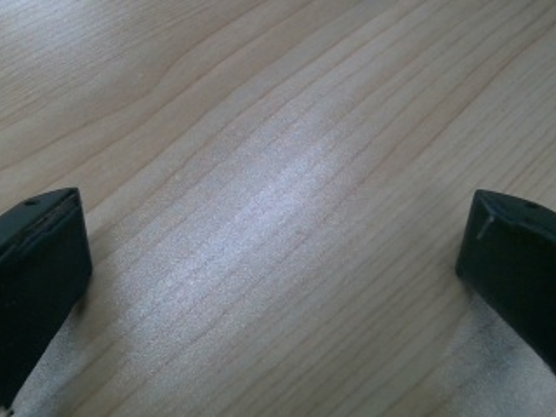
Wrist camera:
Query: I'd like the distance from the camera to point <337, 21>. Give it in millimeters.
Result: 134 millimetres
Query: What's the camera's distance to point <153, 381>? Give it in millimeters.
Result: 85 millimetres
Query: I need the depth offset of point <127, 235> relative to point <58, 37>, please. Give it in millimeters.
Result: -23 millimetres
